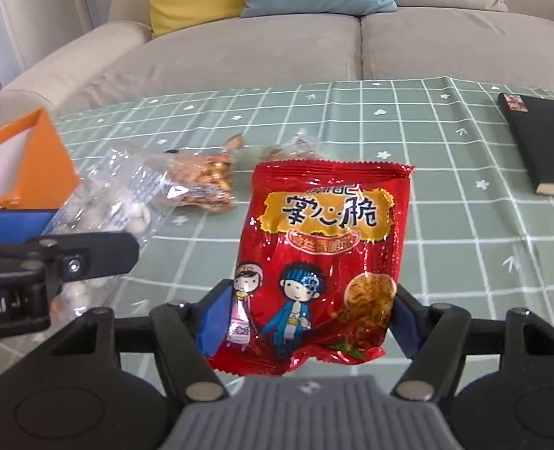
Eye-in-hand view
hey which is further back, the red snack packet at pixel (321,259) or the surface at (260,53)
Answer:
the surface at (260,53)
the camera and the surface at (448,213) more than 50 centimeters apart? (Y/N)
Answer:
N
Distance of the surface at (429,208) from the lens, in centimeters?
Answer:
28.7 centimeters
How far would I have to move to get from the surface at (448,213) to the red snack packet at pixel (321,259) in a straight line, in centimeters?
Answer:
19.3 centimeters
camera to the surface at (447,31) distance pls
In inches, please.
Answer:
23.8 inches
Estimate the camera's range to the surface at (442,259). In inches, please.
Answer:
9.7 inches
